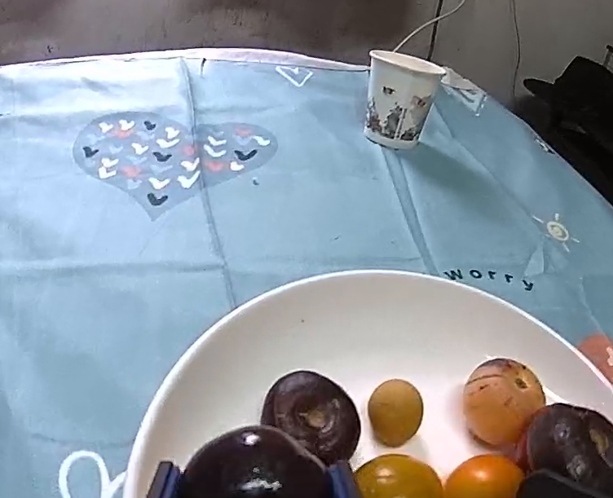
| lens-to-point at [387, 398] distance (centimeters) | 20.5 |
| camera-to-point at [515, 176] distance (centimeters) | 47.0 |
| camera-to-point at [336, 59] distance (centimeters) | 110.9 |
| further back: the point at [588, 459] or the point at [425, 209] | point at [425, 209] |
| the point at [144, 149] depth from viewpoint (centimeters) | 38.4 |
